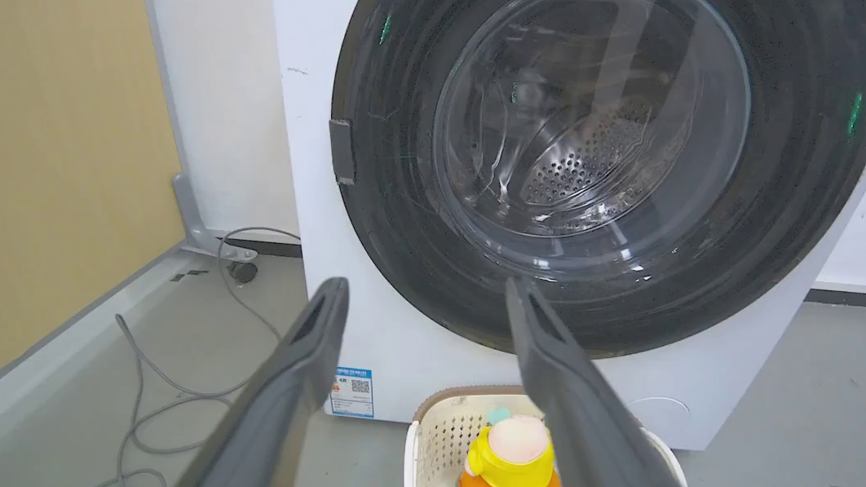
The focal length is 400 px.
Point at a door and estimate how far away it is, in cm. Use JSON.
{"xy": [609, 146], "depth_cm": 44.0}
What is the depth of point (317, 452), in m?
0.625
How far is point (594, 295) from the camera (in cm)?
47.0
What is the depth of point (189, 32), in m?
0.862
